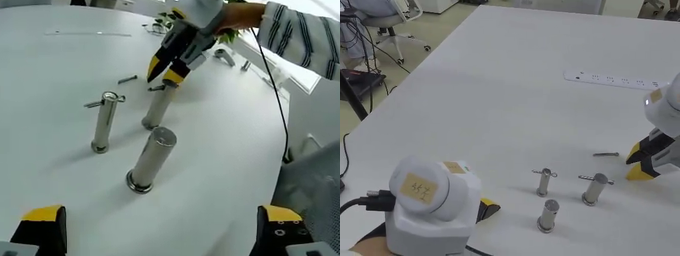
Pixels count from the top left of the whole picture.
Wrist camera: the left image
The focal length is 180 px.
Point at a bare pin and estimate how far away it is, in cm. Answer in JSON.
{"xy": [151, 161], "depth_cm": 13.5}
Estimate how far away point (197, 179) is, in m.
0.198
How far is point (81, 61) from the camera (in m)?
0.295
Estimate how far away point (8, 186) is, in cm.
10.7
